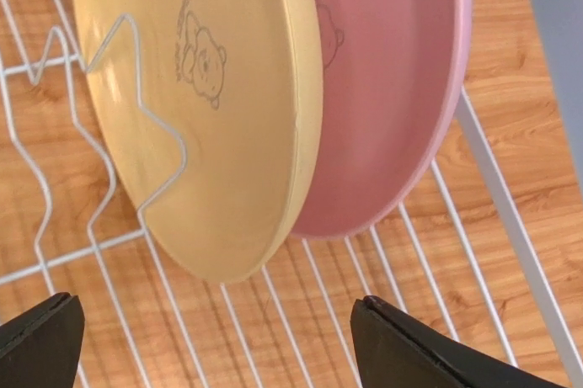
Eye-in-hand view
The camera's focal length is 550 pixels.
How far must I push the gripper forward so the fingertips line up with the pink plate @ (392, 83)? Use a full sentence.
The axial distance from the jaws to the pink plate @ (392, 83) is 110 millimetres.
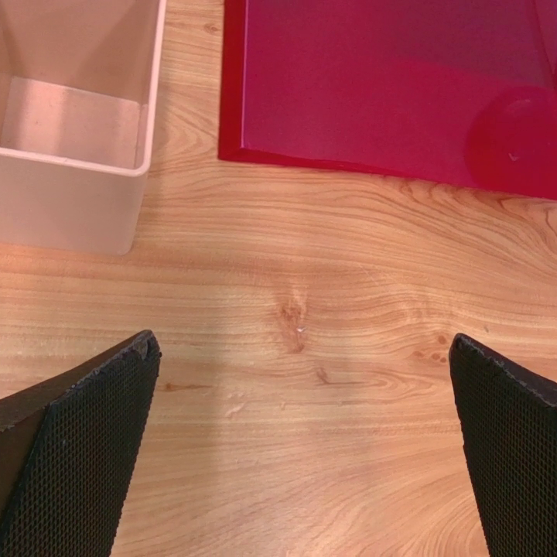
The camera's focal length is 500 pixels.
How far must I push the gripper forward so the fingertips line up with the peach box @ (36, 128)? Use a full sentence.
The axial distance from the jaws to the peach box @ (36, 128) is 122 millimetres.
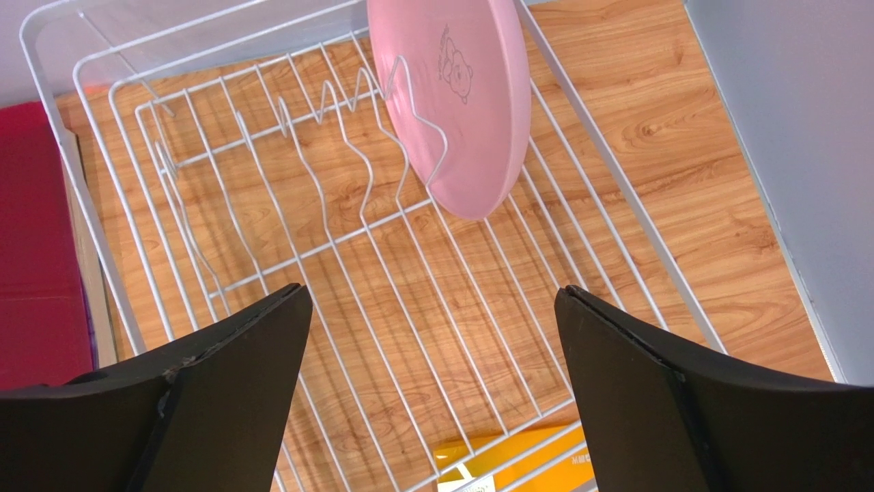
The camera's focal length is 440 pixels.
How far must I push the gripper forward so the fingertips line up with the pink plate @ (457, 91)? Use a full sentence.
The axial distance from the jaws to the pink plate @ (457, 91) is 178 millimetres.
